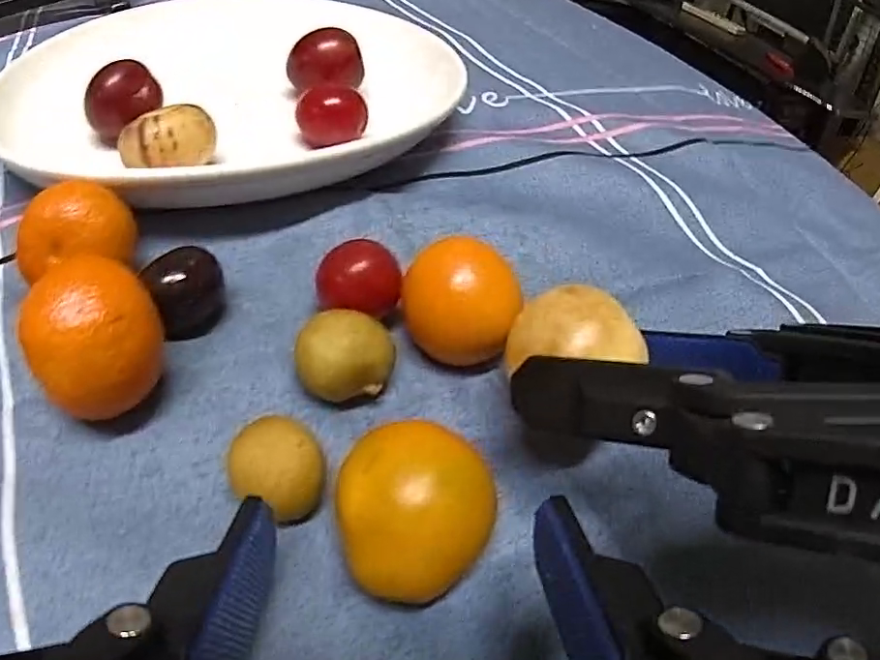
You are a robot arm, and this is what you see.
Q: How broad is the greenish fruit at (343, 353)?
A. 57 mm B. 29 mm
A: B. 29 mm
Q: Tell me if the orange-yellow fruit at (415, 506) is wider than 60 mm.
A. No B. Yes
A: A. No
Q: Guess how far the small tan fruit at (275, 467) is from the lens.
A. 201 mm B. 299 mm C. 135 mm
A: C. 135 mm
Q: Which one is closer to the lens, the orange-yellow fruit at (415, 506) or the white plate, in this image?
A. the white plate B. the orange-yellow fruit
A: B. the orange-yellow fruit
